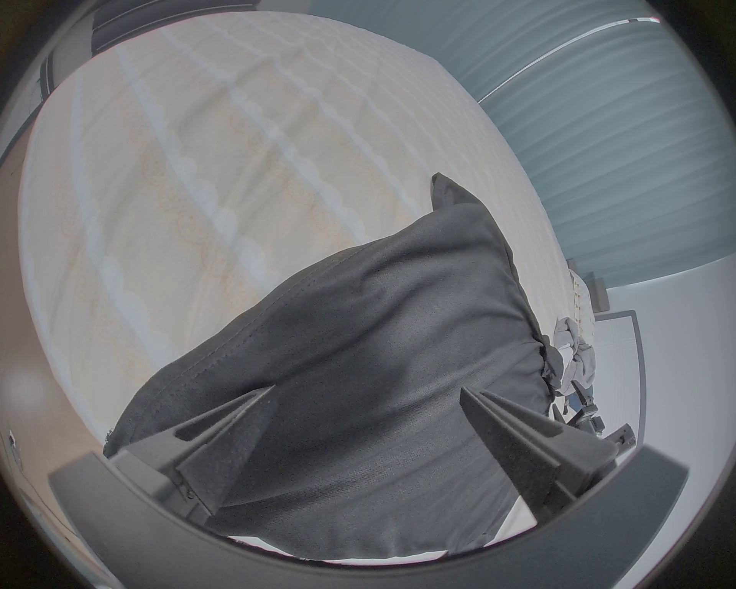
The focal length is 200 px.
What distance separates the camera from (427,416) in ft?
0.474

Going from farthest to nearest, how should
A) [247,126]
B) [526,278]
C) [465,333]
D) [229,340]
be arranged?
[526,278] > [465,333] > [247,126] > [229,340]

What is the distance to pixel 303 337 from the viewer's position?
4.19 inches

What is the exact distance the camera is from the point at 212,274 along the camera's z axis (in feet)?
0.304

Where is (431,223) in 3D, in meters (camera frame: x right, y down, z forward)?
(0.059, -0.065, 0.173)

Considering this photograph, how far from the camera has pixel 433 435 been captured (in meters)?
0.145

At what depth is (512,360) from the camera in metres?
0.236

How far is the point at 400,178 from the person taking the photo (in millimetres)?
187

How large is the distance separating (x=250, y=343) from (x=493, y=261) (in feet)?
0.939

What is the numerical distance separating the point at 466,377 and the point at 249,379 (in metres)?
0.185

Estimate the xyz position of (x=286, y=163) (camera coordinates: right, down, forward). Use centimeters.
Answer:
(-6.1, -9.8, 12.6)

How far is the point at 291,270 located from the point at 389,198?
11.4cm

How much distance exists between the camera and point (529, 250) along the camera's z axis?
39.2 cm

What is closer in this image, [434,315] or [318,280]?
[318,280]

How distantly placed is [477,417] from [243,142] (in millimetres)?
222

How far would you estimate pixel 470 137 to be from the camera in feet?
1.178

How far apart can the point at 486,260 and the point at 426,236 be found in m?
0.120

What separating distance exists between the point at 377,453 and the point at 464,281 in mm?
176

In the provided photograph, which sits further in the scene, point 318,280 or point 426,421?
point 426,421

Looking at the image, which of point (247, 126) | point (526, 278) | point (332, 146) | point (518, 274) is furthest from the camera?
point (526, 278)

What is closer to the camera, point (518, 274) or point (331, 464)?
point (331, 464)

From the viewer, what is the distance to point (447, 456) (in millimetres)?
148

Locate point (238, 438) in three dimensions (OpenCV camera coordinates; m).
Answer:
(-0.049, 0.054, 0.056)
